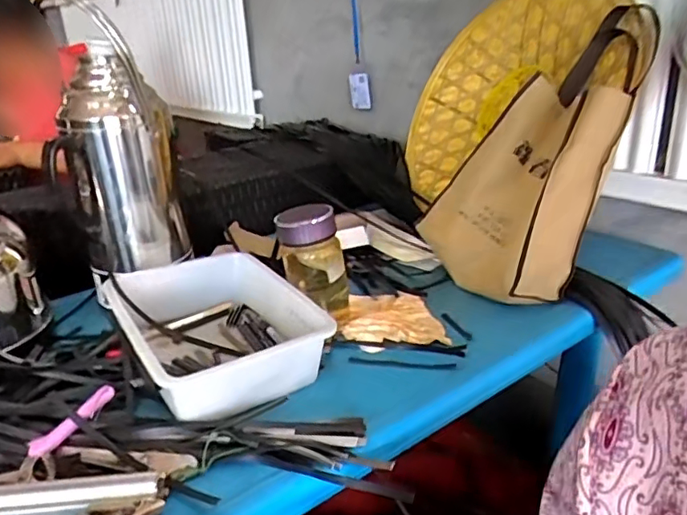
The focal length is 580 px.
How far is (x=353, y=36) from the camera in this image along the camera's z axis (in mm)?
1410

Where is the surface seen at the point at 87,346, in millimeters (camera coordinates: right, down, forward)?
(-354, 124, 791)

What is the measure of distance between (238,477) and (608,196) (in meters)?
0.787

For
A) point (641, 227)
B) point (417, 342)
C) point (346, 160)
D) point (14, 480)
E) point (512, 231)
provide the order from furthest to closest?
point (346, 160), point (641, 227), point (512, 231), point (417, 342), point (14, 480)

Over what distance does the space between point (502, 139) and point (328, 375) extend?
440mm

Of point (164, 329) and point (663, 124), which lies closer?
point (164, 329)

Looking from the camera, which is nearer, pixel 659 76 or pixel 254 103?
pixel 659 76

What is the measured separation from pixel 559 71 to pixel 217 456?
859 mm

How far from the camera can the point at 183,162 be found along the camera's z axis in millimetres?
1235

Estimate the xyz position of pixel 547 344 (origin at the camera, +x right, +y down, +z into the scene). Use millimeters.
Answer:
(256, 109, 723)

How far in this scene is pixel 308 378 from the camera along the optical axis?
65.7 centimetres

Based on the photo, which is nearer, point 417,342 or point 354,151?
point 417,342

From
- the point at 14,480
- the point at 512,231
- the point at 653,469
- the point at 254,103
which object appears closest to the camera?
the point at 653,469

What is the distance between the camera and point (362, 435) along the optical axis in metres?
0.570

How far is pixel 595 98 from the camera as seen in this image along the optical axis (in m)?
0.756

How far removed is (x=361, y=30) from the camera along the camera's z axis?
1.376 m

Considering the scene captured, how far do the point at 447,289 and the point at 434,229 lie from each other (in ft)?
0.326

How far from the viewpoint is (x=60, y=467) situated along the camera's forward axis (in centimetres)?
56.0

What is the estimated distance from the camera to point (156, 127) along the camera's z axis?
778 mm

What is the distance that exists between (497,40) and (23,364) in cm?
95.6

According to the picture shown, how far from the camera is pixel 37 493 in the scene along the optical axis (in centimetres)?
49.7

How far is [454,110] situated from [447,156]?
0.103 metres

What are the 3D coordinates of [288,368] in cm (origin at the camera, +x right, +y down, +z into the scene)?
(-6.0, 12.2, 63.2)
